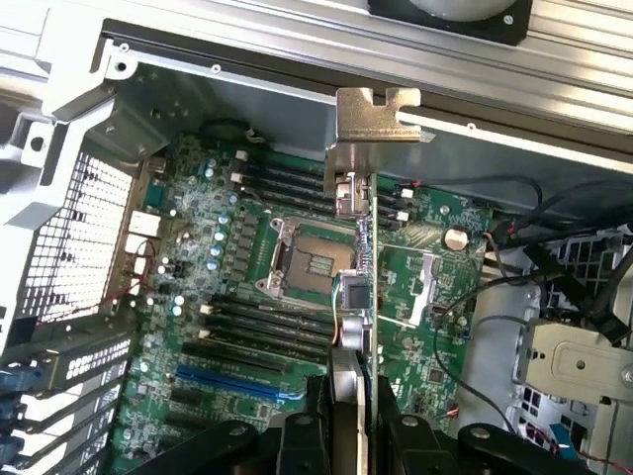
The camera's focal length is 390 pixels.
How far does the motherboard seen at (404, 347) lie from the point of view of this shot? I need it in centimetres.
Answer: roughly 34.3 centimetres
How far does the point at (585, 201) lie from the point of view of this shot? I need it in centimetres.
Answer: roughly 27.6 centimetres
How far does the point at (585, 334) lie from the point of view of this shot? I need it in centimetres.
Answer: roughly 26.2 centimetres
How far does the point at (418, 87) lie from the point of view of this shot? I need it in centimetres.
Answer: roughly 38.1 centimetres
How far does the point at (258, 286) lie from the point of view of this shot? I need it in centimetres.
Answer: roughly 34.5 centimetres
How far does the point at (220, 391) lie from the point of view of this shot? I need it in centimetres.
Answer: roughly 33.9 centimetres
